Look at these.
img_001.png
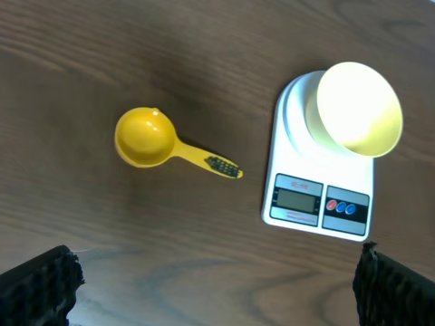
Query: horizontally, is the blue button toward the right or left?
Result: Right.
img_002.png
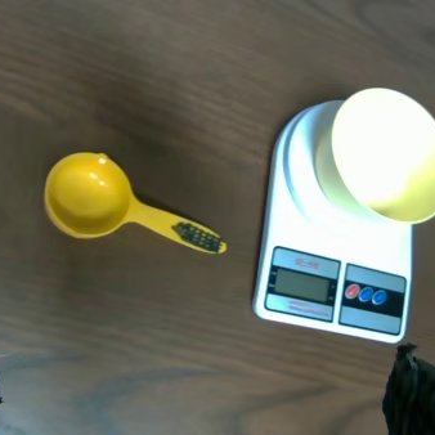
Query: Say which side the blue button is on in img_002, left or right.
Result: Right.
